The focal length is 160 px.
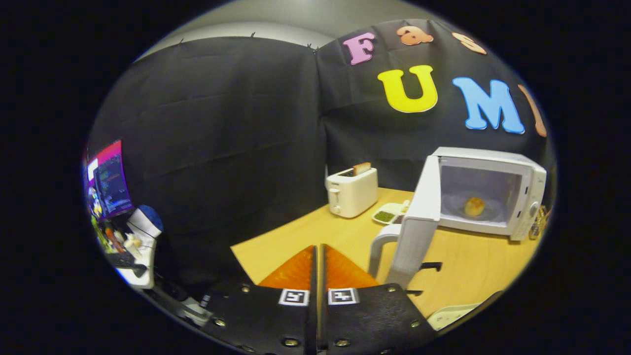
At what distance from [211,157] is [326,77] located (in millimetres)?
924

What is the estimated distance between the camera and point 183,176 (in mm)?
505

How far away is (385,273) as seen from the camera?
27.8cm

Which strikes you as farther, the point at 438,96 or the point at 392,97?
the point at 392,97

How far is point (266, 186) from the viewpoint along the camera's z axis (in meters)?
0.79

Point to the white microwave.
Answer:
[513,197]

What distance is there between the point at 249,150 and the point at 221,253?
2.039ft

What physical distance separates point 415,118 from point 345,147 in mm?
474

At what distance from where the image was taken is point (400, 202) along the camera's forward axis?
626 millimetres

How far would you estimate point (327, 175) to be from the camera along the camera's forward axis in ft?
3.68

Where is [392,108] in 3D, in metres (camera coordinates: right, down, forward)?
(0.373, -0.445, 0.689)

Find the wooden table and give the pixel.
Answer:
(469, 261)

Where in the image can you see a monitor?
(109,180)

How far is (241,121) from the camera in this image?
0.65 meters

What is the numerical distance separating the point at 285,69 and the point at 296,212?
101.7 centimetres

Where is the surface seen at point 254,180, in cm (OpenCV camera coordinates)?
(-32.1, -1.8, 74.4)

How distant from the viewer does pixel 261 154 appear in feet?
2.46

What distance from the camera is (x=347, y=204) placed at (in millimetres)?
538

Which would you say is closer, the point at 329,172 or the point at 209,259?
the point at 209,259

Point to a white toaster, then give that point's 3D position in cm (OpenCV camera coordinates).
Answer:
[351,192], at (10.4, 3.0, 52.0)

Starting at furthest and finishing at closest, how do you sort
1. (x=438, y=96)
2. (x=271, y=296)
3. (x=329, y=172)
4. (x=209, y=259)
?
(x=329, y=172) > (x=209, y=259) > (x=438, y=96) > (x=271, y=296)

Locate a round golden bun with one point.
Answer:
(474, 206)
